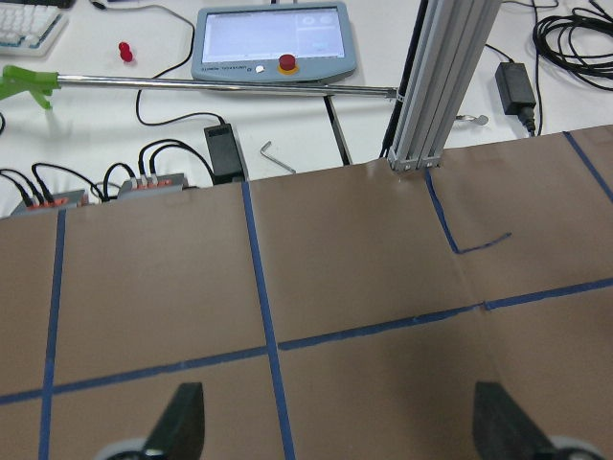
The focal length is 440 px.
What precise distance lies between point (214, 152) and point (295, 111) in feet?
0.571

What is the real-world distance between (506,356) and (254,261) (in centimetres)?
30.9

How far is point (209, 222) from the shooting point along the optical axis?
0.574 m

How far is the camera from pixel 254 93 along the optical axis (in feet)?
2.598

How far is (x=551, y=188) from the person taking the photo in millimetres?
608

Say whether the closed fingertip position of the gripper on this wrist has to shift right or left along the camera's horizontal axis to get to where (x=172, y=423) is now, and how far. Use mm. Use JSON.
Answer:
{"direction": "left", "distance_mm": 49}

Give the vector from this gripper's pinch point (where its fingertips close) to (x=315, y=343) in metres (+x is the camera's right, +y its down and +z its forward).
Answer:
(-0.005, 0.068, 0.337)

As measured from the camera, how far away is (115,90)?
79.4 centimetres

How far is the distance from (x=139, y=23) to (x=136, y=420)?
2.533 ft

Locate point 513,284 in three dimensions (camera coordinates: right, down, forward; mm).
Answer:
(247, 63, 536)

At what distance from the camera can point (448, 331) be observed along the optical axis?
1.660 ft

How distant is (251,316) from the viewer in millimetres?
512

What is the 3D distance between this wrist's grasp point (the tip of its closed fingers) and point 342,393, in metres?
0.332

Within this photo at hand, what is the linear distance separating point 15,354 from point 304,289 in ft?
1.071

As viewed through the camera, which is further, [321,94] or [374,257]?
[321,94]

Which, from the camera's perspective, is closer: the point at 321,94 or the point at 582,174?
the point at 582,174

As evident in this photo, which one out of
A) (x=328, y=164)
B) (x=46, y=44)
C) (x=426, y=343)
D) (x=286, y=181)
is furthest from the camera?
(x=46, y=44)

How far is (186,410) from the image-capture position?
125 mm

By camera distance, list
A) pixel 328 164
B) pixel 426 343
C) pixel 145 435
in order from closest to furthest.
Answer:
pixel 145 435 → pixel 426 343 → pixel 328 164

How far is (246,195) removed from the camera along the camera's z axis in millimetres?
594

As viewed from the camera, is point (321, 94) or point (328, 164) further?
point (321, 94)

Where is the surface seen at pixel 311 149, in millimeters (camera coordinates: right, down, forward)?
(5, -135, 731)

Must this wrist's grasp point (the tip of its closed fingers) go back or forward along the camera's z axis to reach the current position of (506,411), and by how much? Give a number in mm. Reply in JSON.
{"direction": "back", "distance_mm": 36}

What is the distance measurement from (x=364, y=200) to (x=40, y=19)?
2.482 feet

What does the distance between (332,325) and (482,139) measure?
17.51 inches

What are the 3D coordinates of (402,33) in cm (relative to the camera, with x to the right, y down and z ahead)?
(18.9, -40.0, 89.4)

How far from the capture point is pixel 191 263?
1.787 ft
